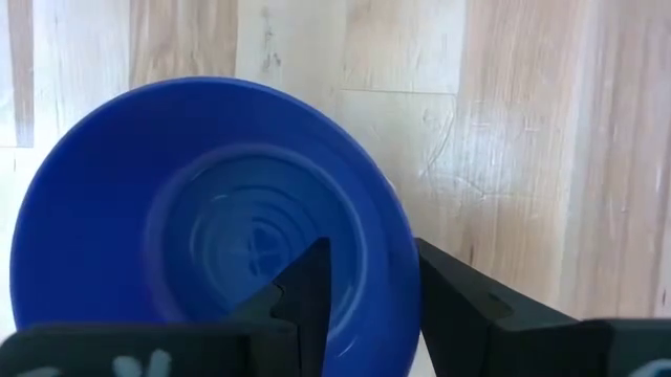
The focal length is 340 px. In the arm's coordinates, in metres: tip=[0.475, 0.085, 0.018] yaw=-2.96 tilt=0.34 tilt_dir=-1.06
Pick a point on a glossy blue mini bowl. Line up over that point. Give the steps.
Glossy blue mini bowl: pixel (210, 229)
Where the gripper would land: (371, 238)
Error right in the image: about -0.066 m
Error up in the image: about 0.001 m
Image right, in the arm's axes = (cos(yaw), sin(yaw)) = (cos(-2.96), sin(-2.96)) = (-0.984, -0.181)
Image up, in the arm's axes = (-sin(yaw), cos(yaw)) = (0.181, -0.984)
Move = error right * image right + error up * image up = -0.066 * (-0.984, -0.181) + 0.001 * (0.181, -0.984) = (0.065, 0.011) m
Target = tip + move = (0.475, 0.085) + (0.065, 0.011) = (0.540, 0.096) m
Length of the move = sqrt(0.065^2 + 0.011^2) = 0.066 m
Already lined up (within 0.02 m)? 0.066 >= 0.02, so no
